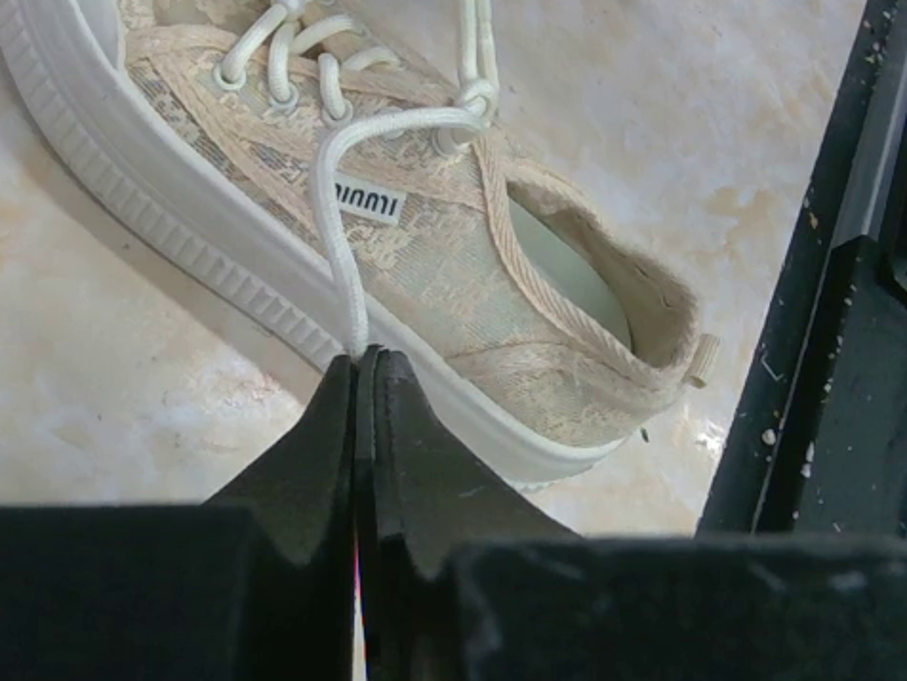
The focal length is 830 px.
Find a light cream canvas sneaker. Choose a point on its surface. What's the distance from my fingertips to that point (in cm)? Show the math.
Where the fingertips would meet: pixel (371, 372), depth ~ 14.9 cm
Light cream canvas sneaker: pixel (170, 6), depth ~ 24.0 cm
Ahead = object depth - fingertip depth = 24.0 - 14.9 = 9.1 cm
Right of the fingertips ~ -5.9 cm
Down from the fingertips ~ -9.5 cm
Total distance = sqrt(ahead**2 + right**2 + down**2) = sqrt(9.1**2 + (-5.9)**2 + (-9.5)**2) = 14.4 cm
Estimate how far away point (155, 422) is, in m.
0.235
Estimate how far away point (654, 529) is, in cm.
30.5
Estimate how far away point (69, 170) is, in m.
0.248
